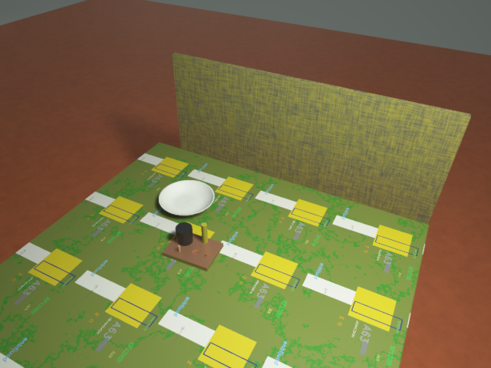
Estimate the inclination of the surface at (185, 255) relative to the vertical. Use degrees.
89 deg
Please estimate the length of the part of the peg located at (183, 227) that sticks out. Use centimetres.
4.2 cm
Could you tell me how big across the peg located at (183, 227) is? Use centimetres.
4.1 cm
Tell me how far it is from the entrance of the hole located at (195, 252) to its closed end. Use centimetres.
0.4 cm
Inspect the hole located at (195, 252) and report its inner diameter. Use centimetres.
1.9 cm
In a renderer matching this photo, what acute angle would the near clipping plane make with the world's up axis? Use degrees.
38 deg
